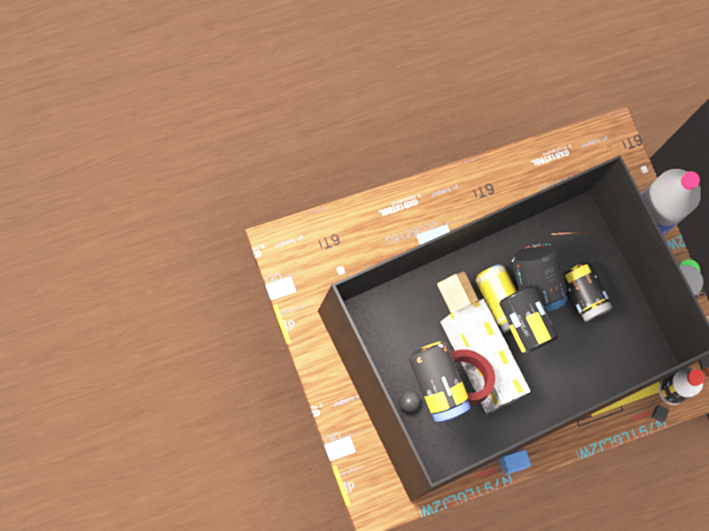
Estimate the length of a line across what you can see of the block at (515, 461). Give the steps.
Real size ≈ 5.3 cm
Endpoints: (501, 466), (528, 457)
Size in the image = sqrt((528 - 501)^2 + (466 - 457)^2) = 28 px
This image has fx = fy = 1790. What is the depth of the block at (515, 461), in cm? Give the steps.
Distance = focal length * real size / size in the image = 1790 * 5.3 / 28 = 338.8 cm
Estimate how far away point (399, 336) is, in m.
3.395
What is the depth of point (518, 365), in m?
3.413
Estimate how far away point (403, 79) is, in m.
4.537
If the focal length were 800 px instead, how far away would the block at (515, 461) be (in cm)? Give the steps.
Distance = focal length * real size / size in the image = 800 * 5.3 / 28 = 151.4 cm
